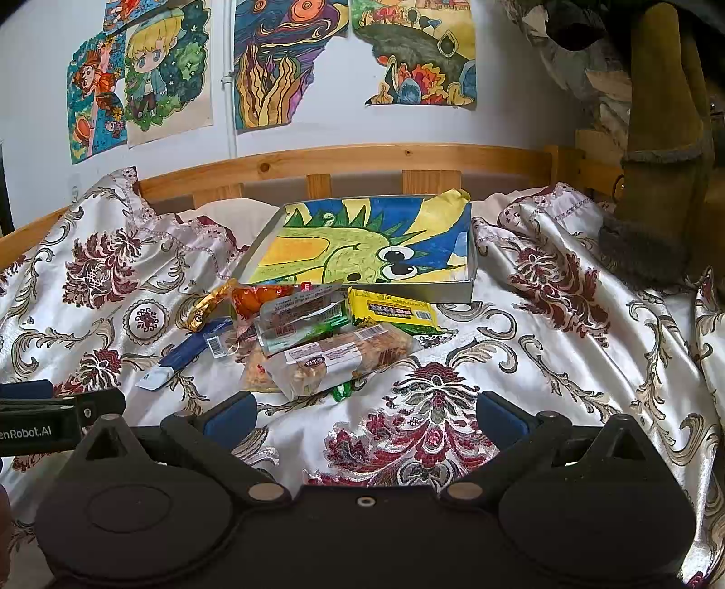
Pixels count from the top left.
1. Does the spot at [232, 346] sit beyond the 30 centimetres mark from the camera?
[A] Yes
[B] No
A
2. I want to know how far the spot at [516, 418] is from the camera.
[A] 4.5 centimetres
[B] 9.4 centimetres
B
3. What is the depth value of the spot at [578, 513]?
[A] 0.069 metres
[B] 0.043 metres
B
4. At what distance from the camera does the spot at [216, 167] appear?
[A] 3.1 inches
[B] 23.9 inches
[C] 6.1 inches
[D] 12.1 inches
B
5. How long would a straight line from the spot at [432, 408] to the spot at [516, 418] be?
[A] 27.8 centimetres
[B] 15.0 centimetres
B
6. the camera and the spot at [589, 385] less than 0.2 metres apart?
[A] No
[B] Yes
A
